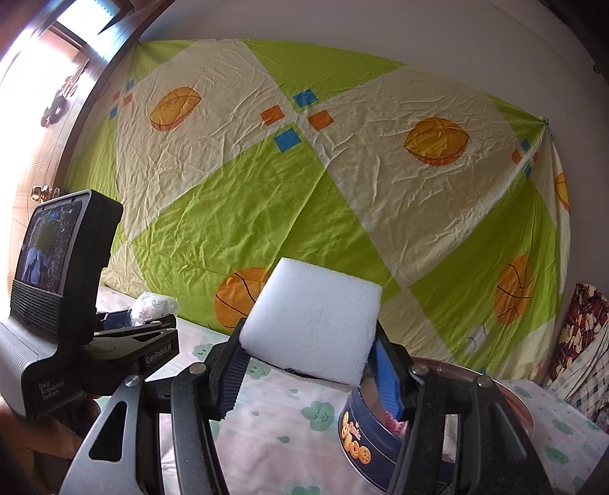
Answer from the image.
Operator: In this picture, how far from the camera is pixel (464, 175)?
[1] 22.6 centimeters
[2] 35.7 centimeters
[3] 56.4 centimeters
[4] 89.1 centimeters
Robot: 2
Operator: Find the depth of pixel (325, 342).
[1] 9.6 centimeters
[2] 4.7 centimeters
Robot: 1
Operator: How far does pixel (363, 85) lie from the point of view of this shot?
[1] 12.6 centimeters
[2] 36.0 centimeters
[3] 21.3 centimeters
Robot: 2
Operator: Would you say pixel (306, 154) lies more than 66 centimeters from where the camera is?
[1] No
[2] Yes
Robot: 1
